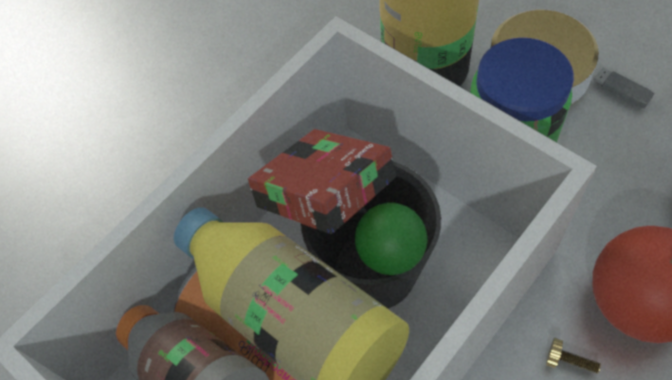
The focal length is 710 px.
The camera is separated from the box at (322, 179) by 16.4 inches.
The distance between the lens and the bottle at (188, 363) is 15.6 inches.
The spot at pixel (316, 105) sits 20.5 inches from the camera.
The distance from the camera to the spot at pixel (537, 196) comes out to 18.4 inches.
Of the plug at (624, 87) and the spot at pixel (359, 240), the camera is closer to the spot at pixel (359, 240).
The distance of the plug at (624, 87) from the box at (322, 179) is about 11.8 inches.
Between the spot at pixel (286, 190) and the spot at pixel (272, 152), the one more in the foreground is the spot at pixel (286, 190).
